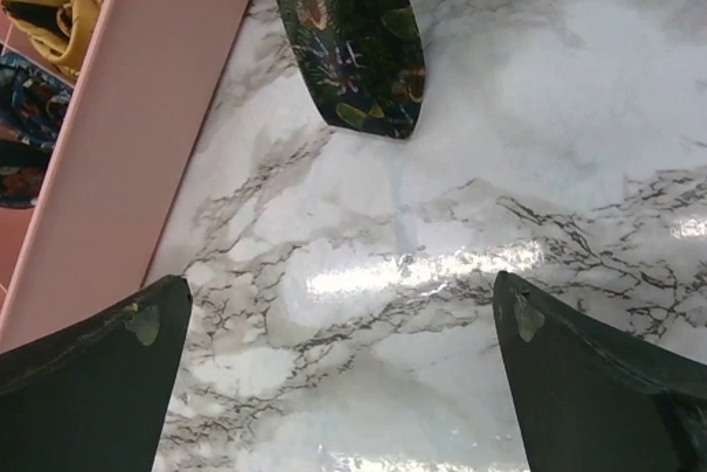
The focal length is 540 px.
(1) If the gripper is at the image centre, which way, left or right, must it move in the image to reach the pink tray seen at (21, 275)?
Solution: left
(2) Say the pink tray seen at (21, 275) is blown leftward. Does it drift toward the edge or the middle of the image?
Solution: the edge
